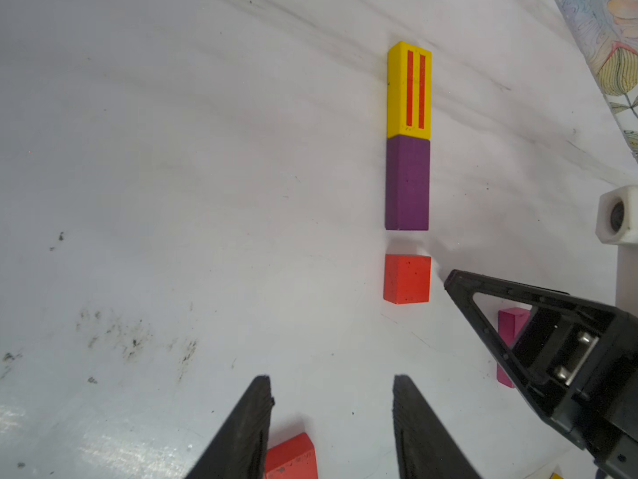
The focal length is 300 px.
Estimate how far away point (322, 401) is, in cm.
18.8
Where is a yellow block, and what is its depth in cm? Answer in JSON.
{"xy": [409, 59], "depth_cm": 19.9}
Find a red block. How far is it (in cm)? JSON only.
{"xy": [406, 268], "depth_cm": 19.7}
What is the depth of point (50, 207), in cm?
12.7
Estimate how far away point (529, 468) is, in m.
0.293
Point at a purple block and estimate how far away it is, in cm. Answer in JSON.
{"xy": [409, 150], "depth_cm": 20.0}
